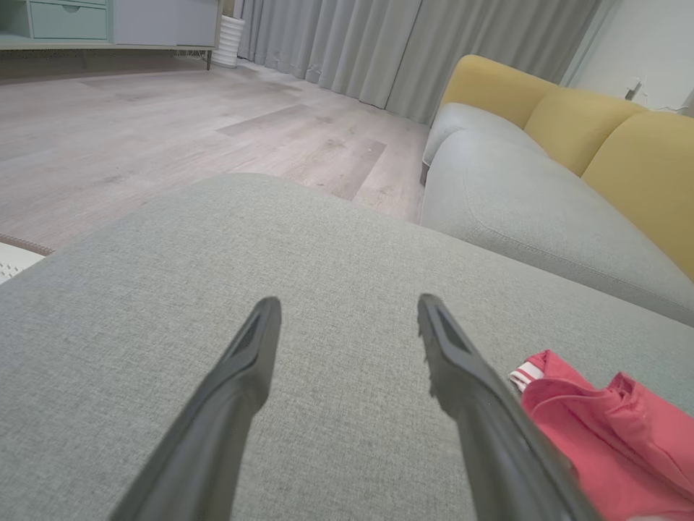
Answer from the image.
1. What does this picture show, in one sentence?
A two-fingered gripper reaches over a grey upholstered seat in a living room, with a crumpled piece of red clothing lying to the right.
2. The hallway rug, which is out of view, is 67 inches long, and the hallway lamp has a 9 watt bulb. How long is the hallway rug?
67 inches
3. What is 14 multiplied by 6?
14 multiplied by 6 is 84.
4. What's the z-distance of the garment at (606, 426) from the camera? Reply in plain English.
18.9 cm.
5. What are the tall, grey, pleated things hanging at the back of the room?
Curtains
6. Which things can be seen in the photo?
There is a grey and yellow sofa, a red garment, curtains, a cabinet, a white pot, a wood-look floor and two gripper fingers.
